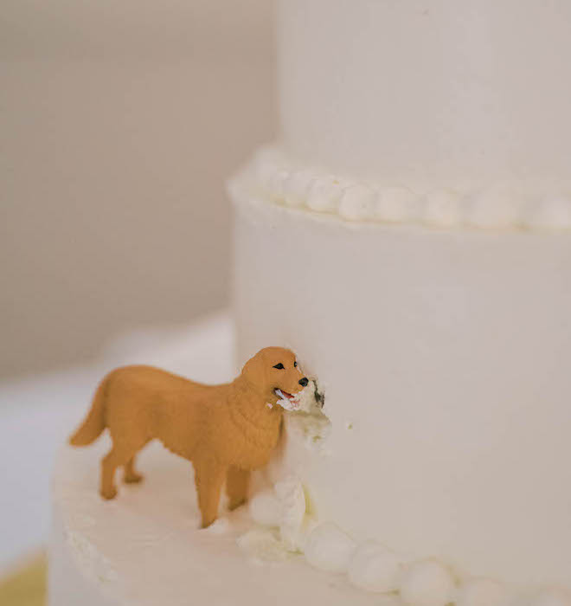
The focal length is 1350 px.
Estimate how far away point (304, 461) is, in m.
0.419
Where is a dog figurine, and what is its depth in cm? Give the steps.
Location: (195, 423)
Opposite edges: (71, 437), (308, 382)
Apparent size = sqrt((308 - 71)^2 + (437 - 382)^2) = 243 px
Physical size ≈ 7.8 cm
Depth = focal length * physical size / apparent size = 1350 * 7.8 / 243 = 43.3 cm
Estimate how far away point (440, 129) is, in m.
0.381
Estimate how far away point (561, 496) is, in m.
0.378
